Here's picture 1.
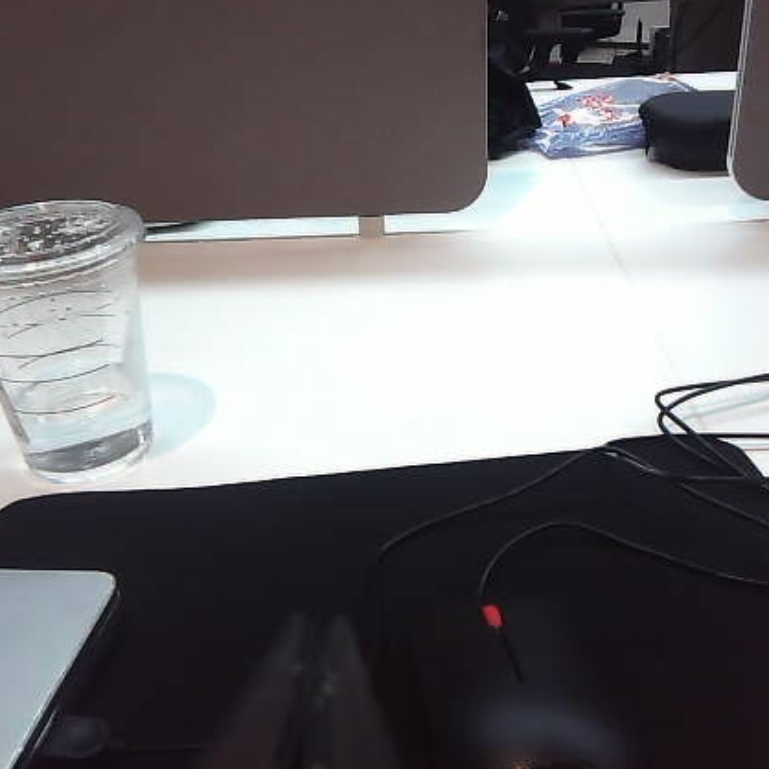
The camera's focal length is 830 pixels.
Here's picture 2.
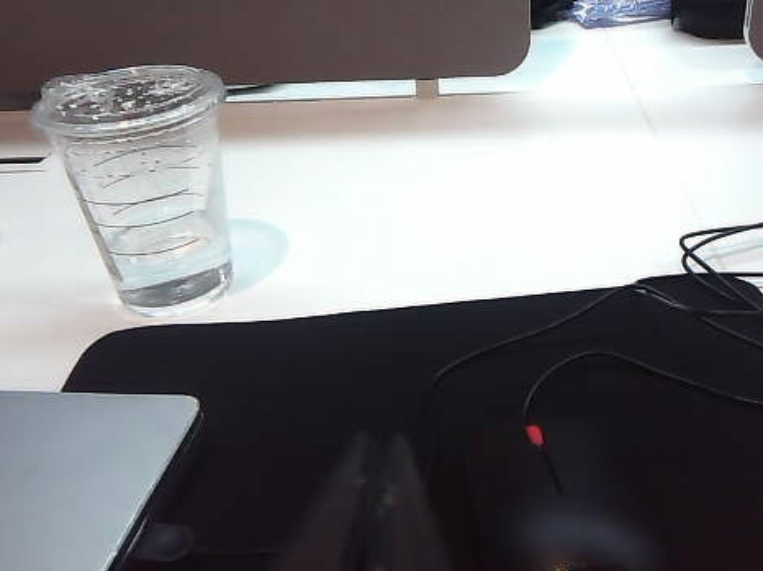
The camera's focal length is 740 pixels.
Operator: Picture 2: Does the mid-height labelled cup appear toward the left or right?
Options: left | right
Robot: left
